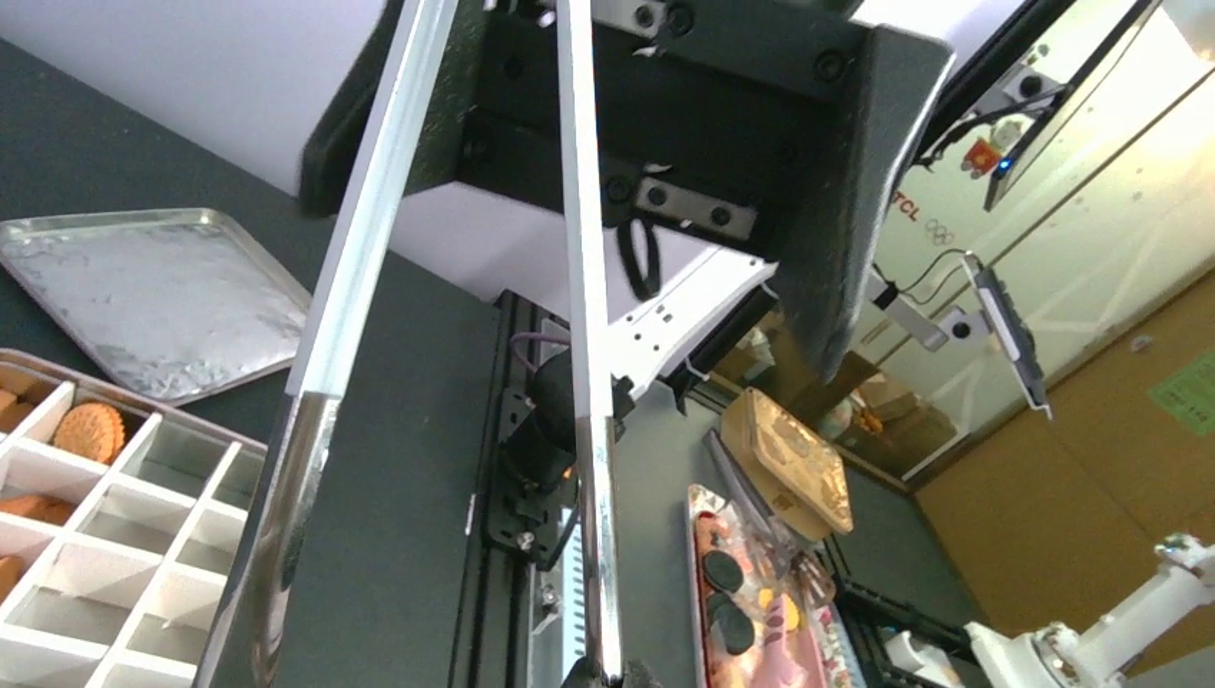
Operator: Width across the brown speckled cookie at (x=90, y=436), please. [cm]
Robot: approximately 3.4 cm
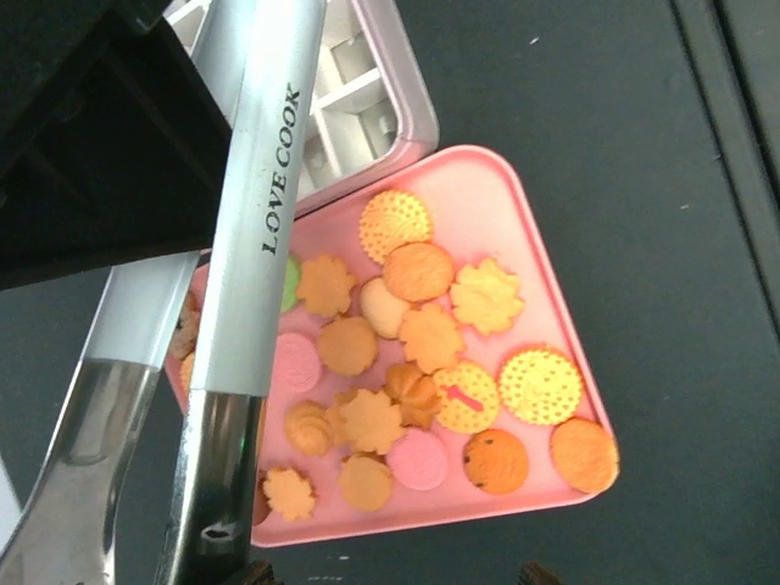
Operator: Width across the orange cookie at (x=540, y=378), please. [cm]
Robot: approximately 4.7 cm
